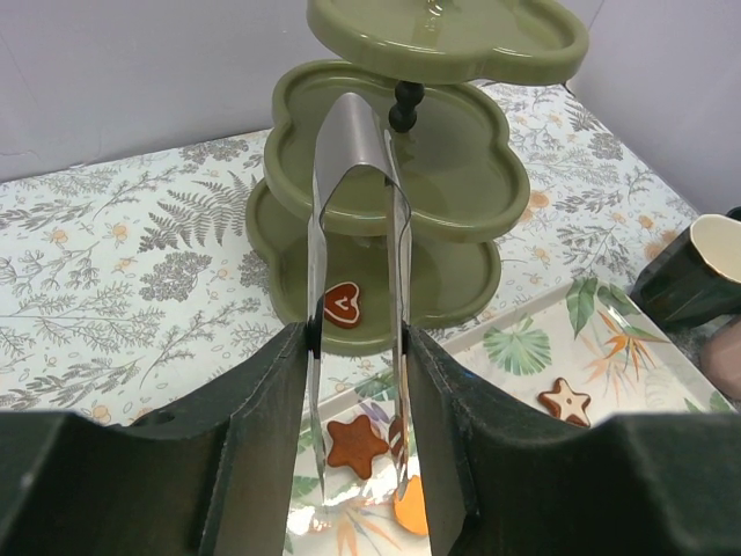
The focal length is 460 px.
### Which side of the photo, top or bottom, should a crop start from so that the brown heart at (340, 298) disappears before the brown star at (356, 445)?
top

### Pulling a blind down over this picture from the top, which disappears first: the brown star or the brown heart?
the brown heart

